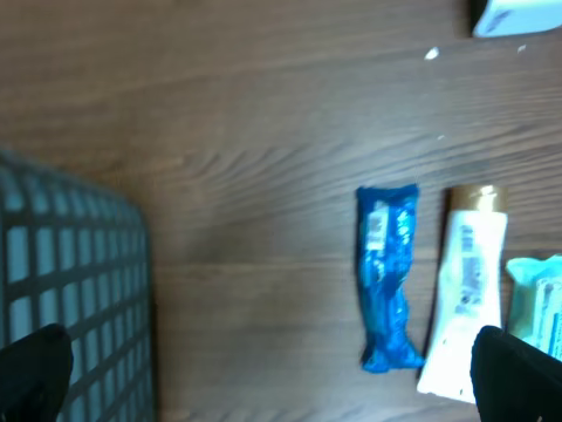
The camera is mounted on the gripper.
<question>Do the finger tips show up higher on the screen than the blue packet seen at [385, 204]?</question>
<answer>No</answer>
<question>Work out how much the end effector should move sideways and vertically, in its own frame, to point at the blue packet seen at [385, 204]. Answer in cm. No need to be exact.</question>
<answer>12 right; 9 down</answer>
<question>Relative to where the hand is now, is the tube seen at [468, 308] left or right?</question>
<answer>right</answer>
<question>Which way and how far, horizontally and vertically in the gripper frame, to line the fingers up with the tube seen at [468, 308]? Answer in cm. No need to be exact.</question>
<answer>19 right; 17 down</answer>
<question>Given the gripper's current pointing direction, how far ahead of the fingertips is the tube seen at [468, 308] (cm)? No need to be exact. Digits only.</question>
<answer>21</answer>
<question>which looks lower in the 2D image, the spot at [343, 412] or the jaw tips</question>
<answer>The spot at [343, 412]</answer>
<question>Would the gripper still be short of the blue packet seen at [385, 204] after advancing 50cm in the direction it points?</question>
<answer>No</answer>
